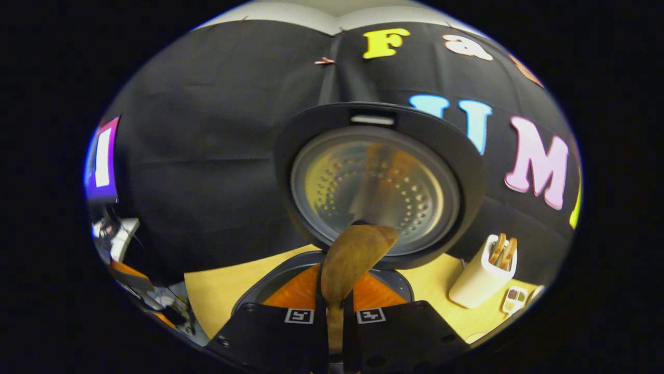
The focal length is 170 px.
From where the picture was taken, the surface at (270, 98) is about 25.2 inches away.
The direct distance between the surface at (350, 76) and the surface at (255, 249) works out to 44.4 inches.
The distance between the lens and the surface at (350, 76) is 21.7 inches.
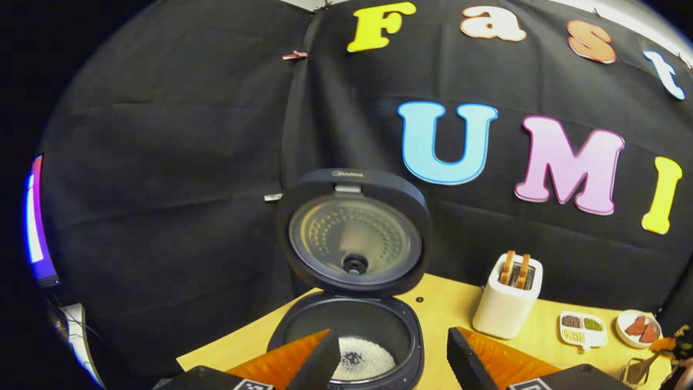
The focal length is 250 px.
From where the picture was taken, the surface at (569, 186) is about 19.3 inches away.
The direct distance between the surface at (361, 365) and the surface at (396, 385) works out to 5.9 inches.
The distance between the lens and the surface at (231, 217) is 33.5 inches.
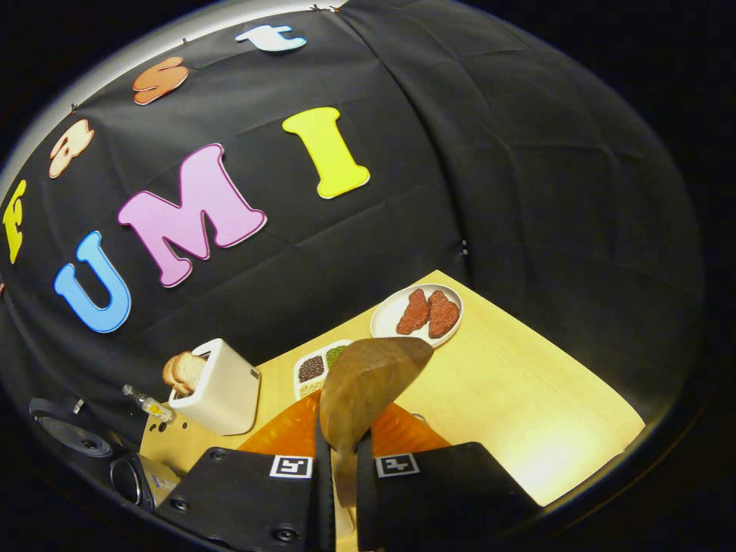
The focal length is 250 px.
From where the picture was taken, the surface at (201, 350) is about 17.6 inches away.
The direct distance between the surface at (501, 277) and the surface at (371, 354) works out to 36.2 inches.
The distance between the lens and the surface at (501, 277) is 33.4 inches.
